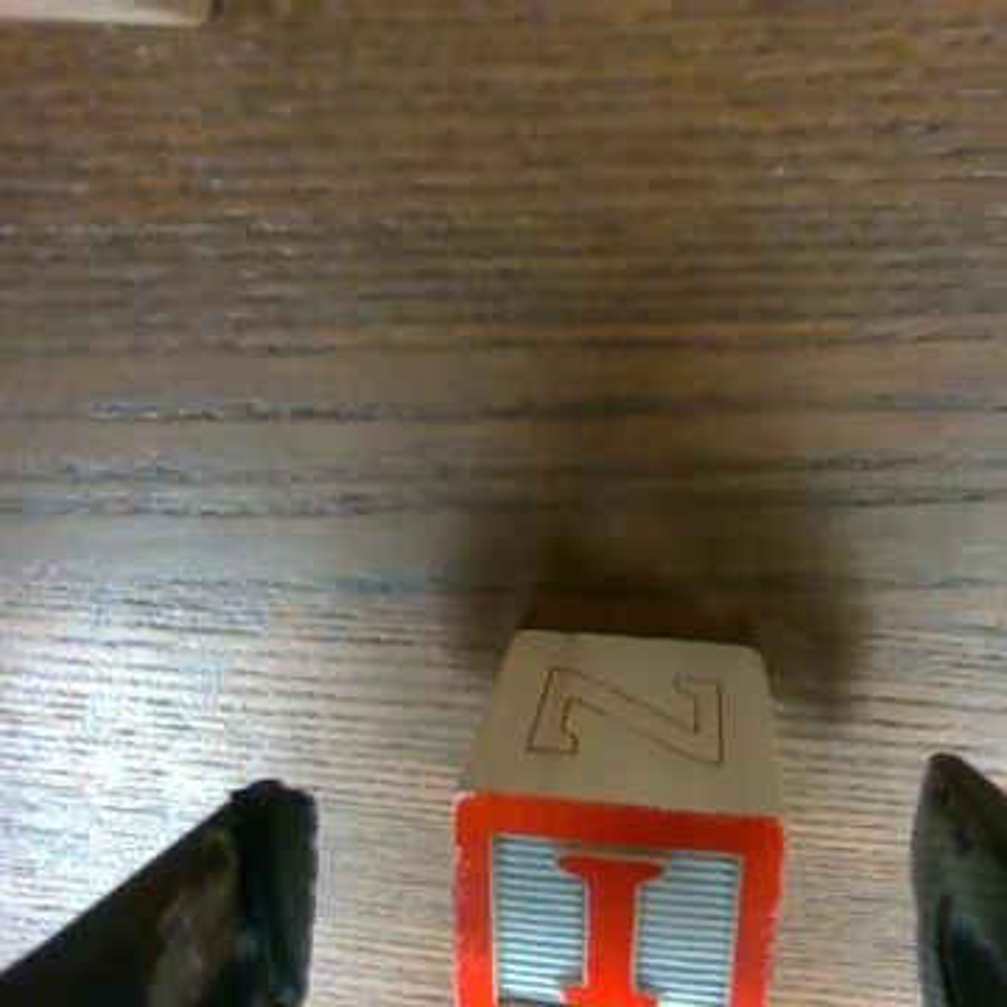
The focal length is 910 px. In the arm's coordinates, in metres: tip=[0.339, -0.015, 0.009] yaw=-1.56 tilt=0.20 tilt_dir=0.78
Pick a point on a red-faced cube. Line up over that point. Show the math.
Red-faced cube: at (622, 840)
Where the gripper would land: (573, 826)
Gap right in the picture ≈ 0.006 m
Gap up in the picture ≈ 0.009 m
Picture right, in the arm's axes = (cos(yaw), sin(yaw)) = (cos(-1.56), sin(-1.56)) = (0.011, -1.000)
Picture up, in the arm's axes = (-sin(yaw), cos(yaw)) = (1.000, 0.011)
Move = gap right * picture right + gap up * picture up = 0.006 * (0.011, -1.000) + 0.009 * (1.000, 0.011) = (0.009, -0.006) m
Target = tip + move = (0.339, -0.015) + (0.009, -0.006) = (0.348, -0.021) m
Length of the move = sqrt(0.009^2 + (-0.006)^2) = 0.011 m
Lined up to begin with (within 0.02 m)? 0.011 < 0.02, so yes
